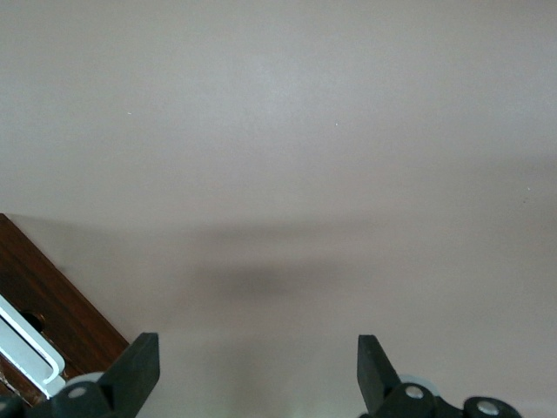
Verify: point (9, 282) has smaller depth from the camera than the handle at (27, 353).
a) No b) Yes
a
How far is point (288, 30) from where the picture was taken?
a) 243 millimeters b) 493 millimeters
b
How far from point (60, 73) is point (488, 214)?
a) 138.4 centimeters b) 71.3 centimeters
b
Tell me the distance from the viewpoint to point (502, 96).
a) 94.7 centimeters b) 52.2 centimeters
b
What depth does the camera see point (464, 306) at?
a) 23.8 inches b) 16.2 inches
a
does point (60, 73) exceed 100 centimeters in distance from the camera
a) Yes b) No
b
